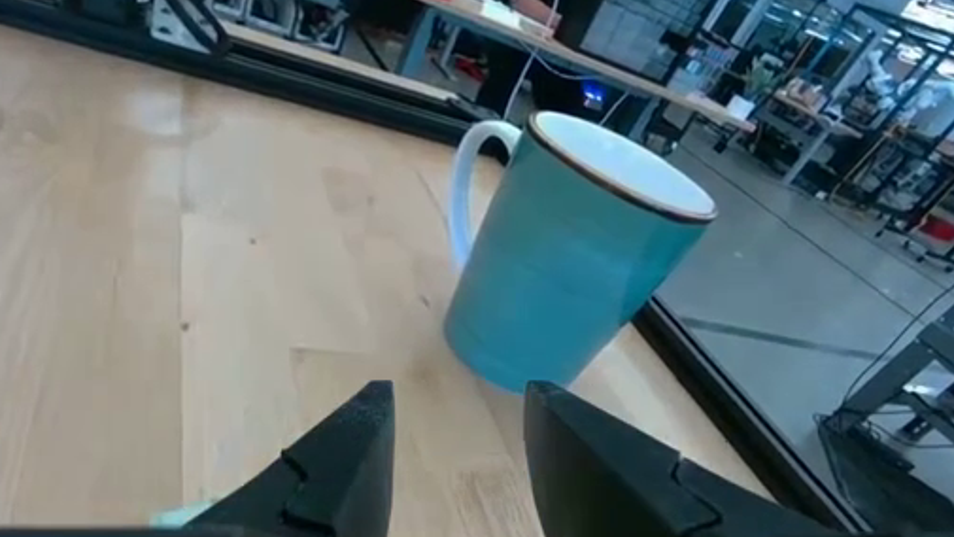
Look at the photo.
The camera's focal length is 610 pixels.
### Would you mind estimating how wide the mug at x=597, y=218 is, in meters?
0.125 meters

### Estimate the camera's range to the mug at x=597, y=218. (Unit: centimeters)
25.0 centimeters

